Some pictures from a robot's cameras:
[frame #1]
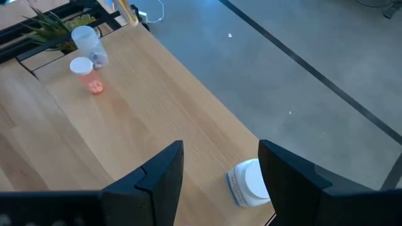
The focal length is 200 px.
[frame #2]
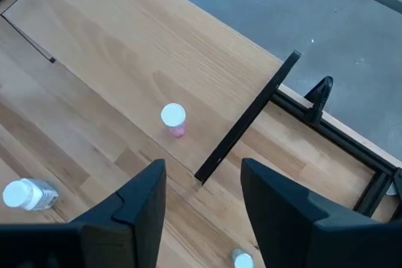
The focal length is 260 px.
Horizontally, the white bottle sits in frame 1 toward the left.
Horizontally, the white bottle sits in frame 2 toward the left.
